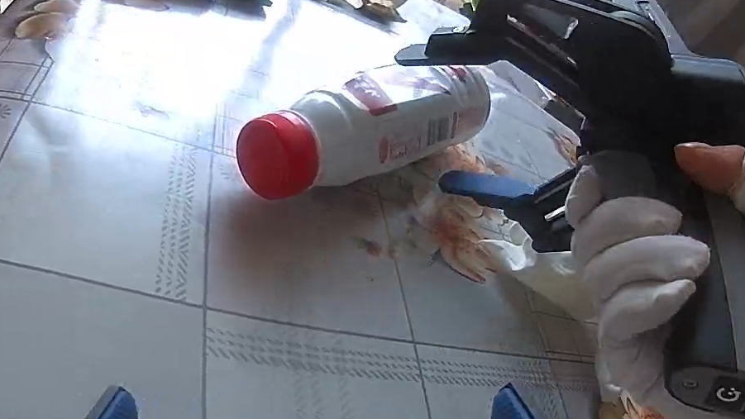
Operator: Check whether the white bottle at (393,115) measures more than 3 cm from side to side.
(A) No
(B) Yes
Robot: (B)
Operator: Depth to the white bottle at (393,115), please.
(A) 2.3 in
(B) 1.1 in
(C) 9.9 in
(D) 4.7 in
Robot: (C)
